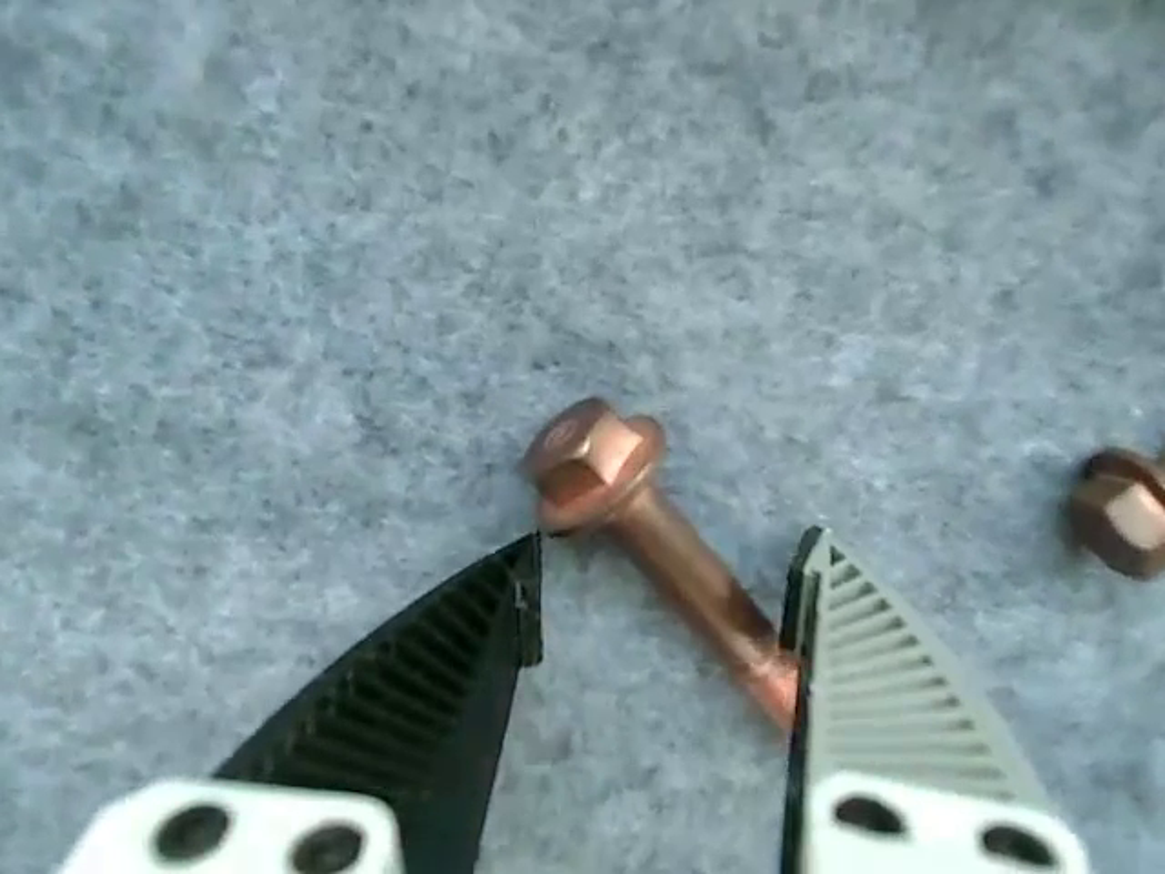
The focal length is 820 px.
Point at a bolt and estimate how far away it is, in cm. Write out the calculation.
Location: (1118, 499)
Opposite edges: (1116, 448), (1116, 570)
Span in pixels = 570 − 448 = 122 px
True span ≈ 1.7 cm
Distance from the camera = focal length × true span ÷ span in pixels = 820 × 1.7 ÷ 122 = 11.4 cm
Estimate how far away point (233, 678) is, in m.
0.12
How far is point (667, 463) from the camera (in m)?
0.11
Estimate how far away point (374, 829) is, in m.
0.07
